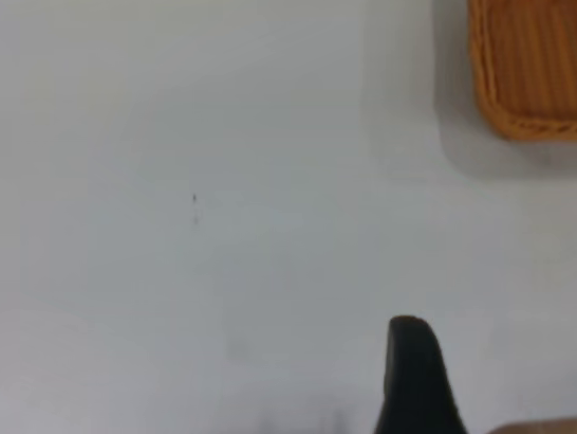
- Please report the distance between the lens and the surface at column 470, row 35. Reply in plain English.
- The depth of the surface at column 470, row 35 is 505 millimeters.
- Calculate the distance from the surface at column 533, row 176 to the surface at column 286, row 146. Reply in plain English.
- The 3D distance between the surface at column 533, row 176 and the surface at column 286, row 146 comes to 210 millimeters.
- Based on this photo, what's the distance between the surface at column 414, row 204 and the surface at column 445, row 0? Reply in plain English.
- Taking depth into account, the surface at column 414, row 204 and the surface at column 445, row 0 are 197 millimeters apart.
